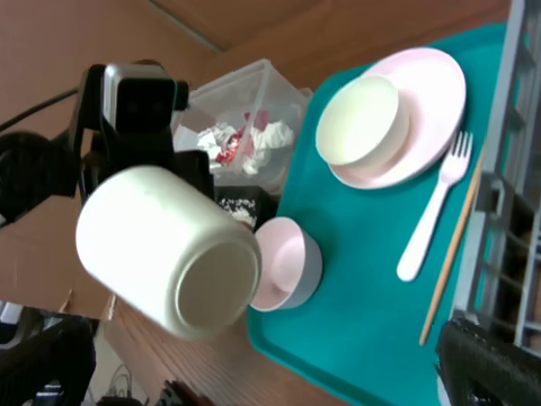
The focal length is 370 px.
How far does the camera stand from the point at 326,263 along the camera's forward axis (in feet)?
1.50

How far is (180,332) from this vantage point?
0.521 ft

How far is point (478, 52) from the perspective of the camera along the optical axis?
0.40 m

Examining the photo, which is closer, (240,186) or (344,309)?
(344,309)

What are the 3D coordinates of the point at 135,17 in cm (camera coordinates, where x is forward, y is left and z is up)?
(92.4, 34.5, 47.5)

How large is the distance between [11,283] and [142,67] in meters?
0.80

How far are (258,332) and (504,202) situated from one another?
34.7 centimetres

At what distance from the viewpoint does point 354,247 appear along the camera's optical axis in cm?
43.3

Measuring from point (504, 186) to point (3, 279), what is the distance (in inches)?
37.15

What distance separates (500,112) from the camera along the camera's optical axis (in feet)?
0.84

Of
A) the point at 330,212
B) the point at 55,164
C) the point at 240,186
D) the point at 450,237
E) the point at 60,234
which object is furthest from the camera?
the point at 60,234

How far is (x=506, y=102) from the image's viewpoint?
10.14 inches

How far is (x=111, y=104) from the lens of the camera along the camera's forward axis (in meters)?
0.25

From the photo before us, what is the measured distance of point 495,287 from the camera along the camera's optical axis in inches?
9.94

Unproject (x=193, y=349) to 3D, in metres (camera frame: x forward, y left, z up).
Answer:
(0.609, 0.129, -0.244)

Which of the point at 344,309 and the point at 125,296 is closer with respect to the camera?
the point at 125,296

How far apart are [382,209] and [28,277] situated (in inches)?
31.92

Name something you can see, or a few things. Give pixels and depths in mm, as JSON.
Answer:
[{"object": "chopstick", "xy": [448, 265], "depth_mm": 342}, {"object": "cup", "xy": [174, 254], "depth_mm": 155}, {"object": "fork", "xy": [433, 214], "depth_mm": 365}]
